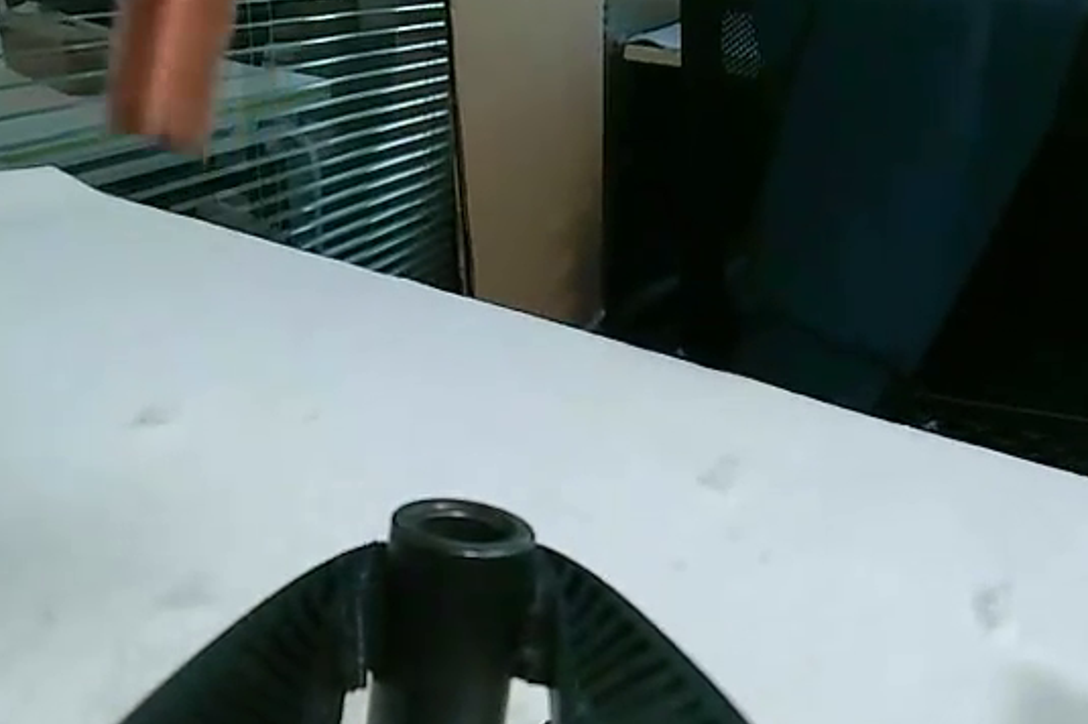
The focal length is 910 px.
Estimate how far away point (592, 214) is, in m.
1.411
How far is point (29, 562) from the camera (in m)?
0.314
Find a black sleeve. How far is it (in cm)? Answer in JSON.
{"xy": [446, 694], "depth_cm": 11.8}
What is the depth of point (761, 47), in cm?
52.2
